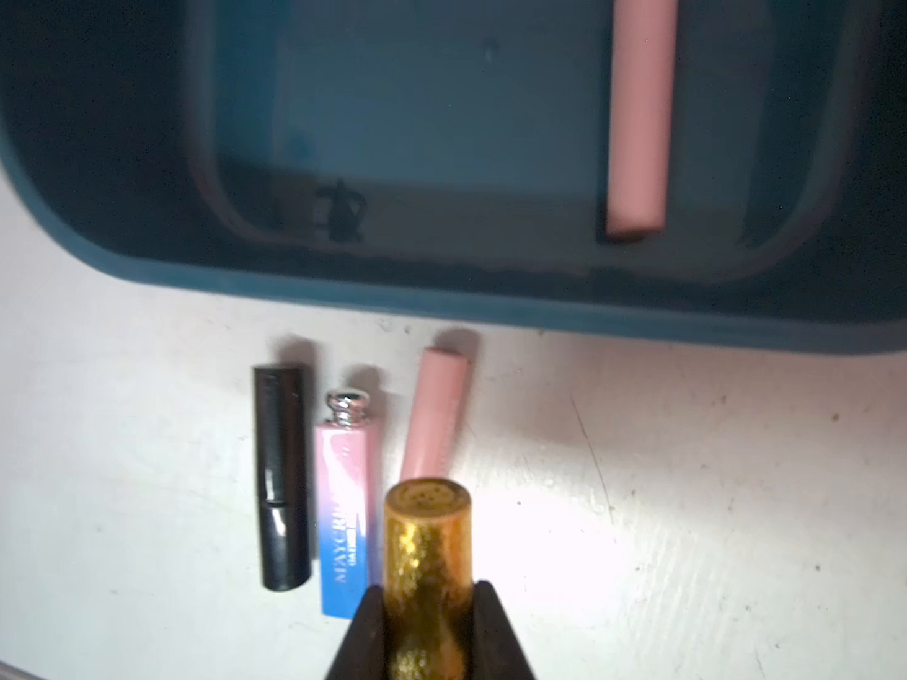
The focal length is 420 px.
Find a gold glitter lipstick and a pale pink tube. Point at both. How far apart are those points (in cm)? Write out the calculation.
Gold glitter lipstick: pixel (427, 533), depth ≈ 7.5 cm
Pale pink tube: pixel (435, 410), depth ≈ 14.9 cm
Difference in the image plane ≈ 1.4 cm
Depth difference = 14.9 − 7.5 = 7.4 cm
Straight-line distance = √(difference in the image plane² + depth difference²) = √(1.4² + 7.4²) = 7.5 cm
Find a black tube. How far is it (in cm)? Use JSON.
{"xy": [283, 478], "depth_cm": 15.8}
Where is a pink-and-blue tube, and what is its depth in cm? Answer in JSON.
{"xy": [349, 513], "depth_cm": 15.4}
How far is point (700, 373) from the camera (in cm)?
14.4
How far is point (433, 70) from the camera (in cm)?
14.7
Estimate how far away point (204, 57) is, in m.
0.15
